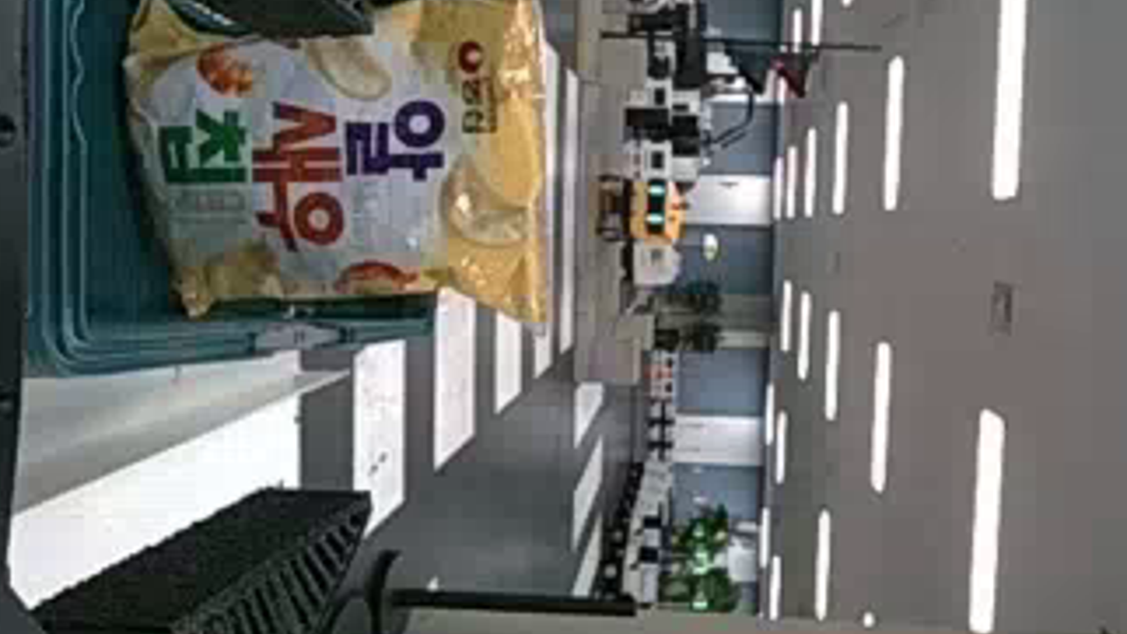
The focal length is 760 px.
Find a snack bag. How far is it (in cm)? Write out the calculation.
Position in the image: (341, 152)
Edge pixels: (143, 161), (542, 153)
Size in the image = sqrt((542 - 143)**2 + (161 - 153)**2) = 399 px
Actual size ~ 21.3 cm
Depth = focal length * actual size / size in the image = 760 * 21.3 / 399 = 40.6 cm
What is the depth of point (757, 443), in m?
13.410
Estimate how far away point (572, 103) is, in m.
5.980
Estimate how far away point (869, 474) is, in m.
6.685
